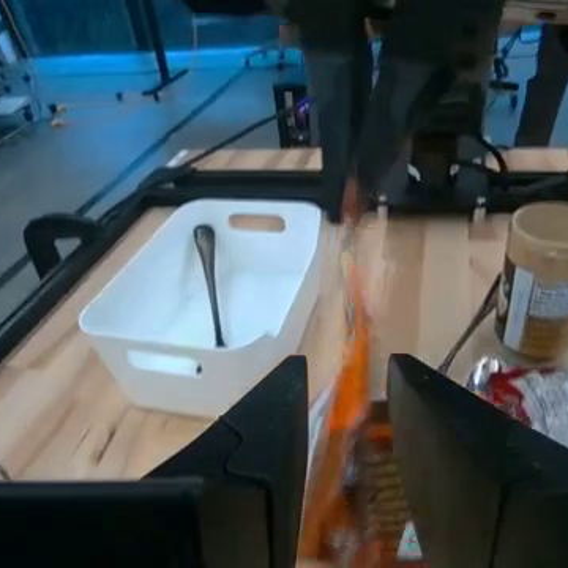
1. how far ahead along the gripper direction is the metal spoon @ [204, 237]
37.9 cm.
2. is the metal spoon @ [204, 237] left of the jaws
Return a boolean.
True
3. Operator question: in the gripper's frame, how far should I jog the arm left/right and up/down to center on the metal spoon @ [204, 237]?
Left: 11.0 cm, then down: 6.5 cm.
